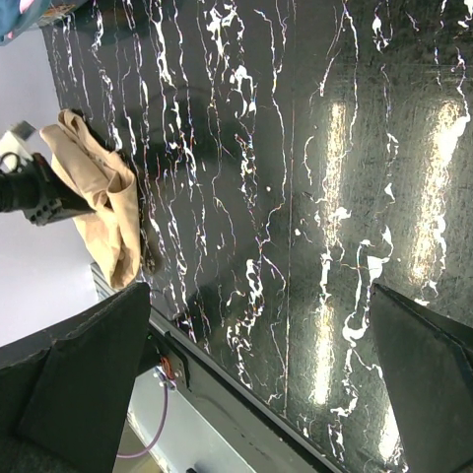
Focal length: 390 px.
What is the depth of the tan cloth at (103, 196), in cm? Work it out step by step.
True size ≈ 30.1 cm
Edge pixels: (68, 110), (135, 275)
Apparent size = √((135 - 68)² + (275 - 110)²) = 178 px
Distance from the camera = focal length · true size / apparent size = 390 · 30.1 / 178 = 65.9 cm
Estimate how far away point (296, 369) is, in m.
0.420
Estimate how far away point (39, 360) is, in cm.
7.7
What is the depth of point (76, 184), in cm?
59.6
